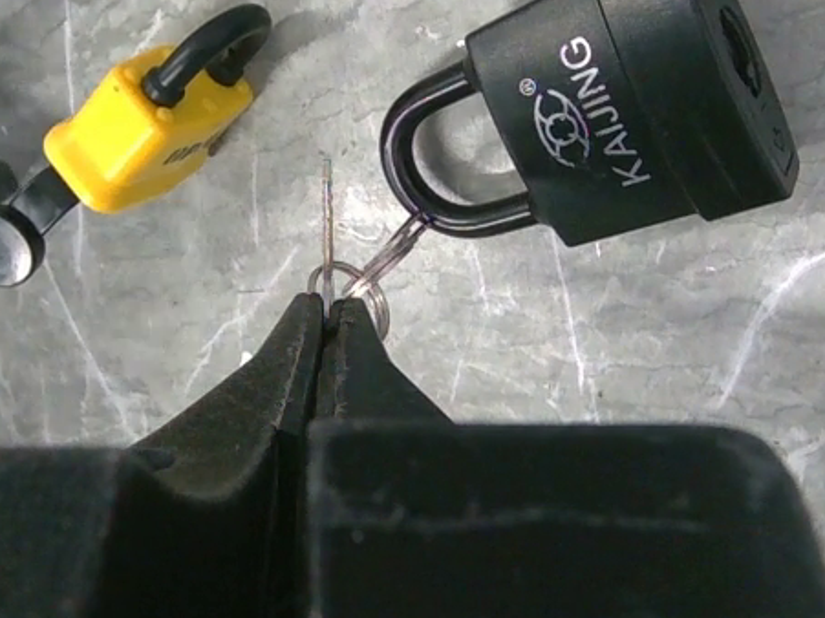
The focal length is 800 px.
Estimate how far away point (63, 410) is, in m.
0.352
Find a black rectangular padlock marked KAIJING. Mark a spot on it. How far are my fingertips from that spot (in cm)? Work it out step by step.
Where the fingertips would meet: at (333, 310), depth ≈ 14.9 cm
Black rectangular padlock marked KAIJING: at (615, 72), depth ≈ 15.1 cm
Ahead = object depth - fingertip depth = 15.1 - 14.9 = 0.2 cm
Right of the fingertips ≈ 5.4 cm
Down from the fingertips ≈ -4.5 cm
Distance = √(ahead² + right² + down²) = √(0.2² + 5.4² + (-4.5)²) = 7.0 cm
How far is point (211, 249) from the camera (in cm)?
26.4
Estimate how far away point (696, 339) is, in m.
0.193
